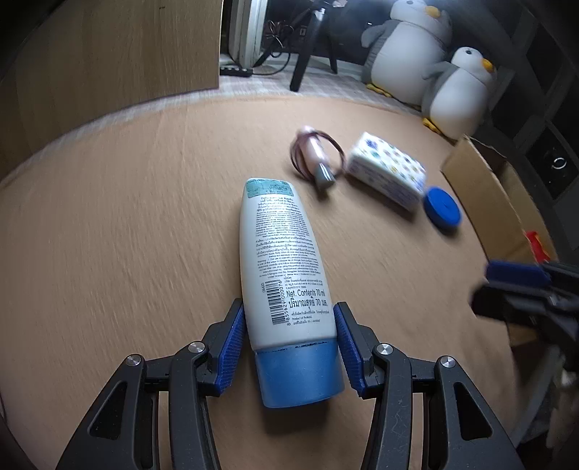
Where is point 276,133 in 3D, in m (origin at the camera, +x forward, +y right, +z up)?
(0.211, -0.015, 0.118)

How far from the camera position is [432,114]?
0.963 feet

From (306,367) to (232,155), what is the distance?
0.177m

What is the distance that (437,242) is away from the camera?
0.180 m

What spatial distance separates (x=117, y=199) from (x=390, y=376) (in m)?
0.219

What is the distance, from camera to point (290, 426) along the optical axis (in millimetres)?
98

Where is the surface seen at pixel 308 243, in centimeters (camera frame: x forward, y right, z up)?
(12.4, 1.0, 0.2)

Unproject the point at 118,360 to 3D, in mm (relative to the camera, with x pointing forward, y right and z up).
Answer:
(95, -108, -71)

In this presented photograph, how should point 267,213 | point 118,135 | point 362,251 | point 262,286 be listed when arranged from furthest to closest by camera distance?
point 118,135 → point 362,251 → point 267,213 → point 262,286

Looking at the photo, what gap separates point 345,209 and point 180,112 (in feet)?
0.744

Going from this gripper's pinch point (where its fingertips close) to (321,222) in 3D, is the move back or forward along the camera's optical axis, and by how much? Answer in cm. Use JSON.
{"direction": "forward", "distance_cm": 3.5}

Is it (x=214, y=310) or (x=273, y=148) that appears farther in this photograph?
(x=273, y=148)

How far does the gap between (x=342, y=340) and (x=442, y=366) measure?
0.049 metres

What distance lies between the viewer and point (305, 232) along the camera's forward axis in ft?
0.418

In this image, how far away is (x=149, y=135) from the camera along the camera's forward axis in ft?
0.614

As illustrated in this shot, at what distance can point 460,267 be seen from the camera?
0.172m

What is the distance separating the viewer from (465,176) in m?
0.202

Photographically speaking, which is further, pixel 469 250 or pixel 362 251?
pixel 469 250

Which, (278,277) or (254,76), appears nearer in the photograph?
(278,277)

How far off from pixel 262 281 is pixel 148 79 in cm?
33.1

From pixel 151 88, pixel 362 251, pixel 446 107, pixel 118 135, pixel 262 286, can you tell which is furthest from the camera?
pixel 446 107

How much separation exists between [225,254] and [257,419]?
0.346ft

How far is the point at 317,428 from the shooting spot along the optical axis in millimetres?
99

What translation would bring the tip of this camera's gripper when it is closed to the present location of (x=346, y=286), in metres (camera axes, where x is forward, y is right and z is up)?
(0.014, 0.037, 0.008)

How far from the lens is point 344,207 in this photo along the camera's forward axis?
0.177 meters

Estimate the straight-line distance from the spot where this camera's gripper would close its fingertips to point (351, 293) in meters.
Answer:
0.043

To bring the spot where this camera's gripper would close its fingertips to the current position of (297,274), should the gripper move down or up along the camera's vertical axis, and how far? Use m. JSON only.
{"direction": "up", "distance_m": 0.021}
